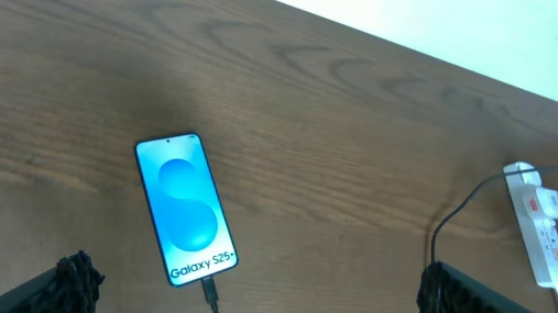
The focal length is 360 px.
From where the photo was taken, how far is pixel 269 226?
1.364 ft

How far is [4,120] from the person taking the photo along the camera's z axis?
0.33 metres

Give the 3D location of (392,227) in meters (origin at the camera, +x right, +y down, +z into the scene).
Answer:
(0.153, 0.098, 0.496)

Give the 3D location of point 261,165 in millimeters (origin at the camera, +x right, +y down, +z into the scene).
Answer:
(-23, 11, 442)

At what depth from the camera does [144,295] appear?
1.087ft

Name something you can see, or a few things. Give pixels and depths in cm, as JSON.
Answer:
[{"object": "phone", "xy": [186, 210], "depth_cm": 37.0}]

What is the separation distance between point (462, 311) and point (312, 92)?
45.8 cm

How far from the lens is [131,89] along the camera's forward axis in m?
0.40

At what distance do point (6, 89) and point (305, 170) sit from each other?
345 millimetres

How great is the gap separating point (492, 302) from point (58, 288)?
9.8 cm

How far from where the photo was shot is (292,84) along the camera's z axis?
515 millimetres

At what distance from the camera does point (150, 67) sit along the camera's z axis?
42.4 cm

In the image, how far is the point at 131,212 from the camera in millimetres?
354

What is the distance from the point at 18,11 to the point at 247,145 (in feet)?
0.98

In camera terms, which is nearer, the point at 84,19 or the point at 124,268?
the point at 124,268

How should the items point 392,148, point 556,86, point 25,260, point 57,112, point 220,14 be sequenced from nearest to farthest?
point 25,260, point 57,112, point 220,14, point 392,148, point 556,86

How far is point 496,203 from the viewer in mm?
615

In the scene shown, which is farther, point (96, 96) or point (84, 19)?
point (84, 19)
